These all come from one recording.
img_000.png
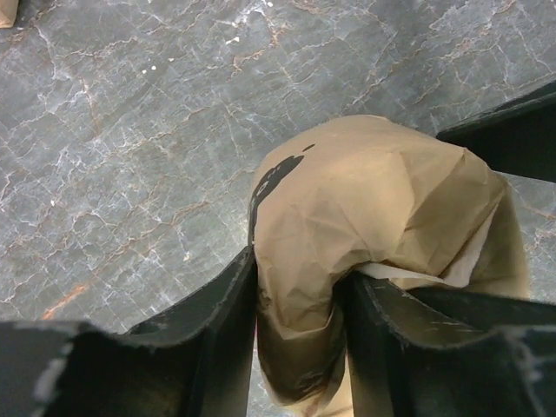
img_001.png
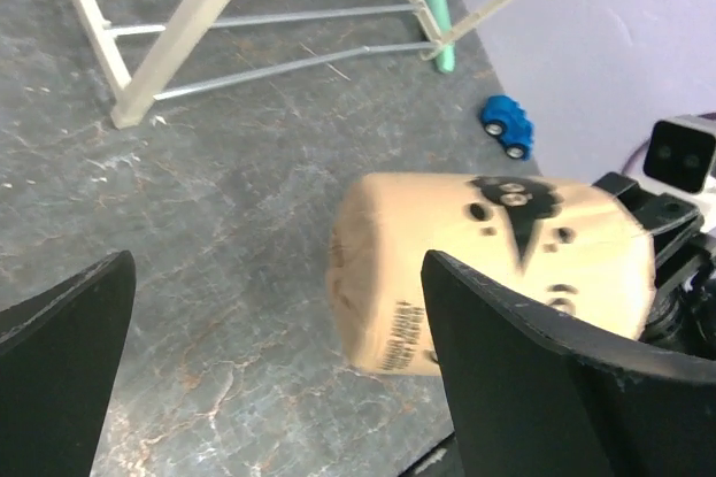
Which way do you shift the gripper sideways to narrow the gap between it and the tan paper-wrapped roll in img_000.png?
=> Right.
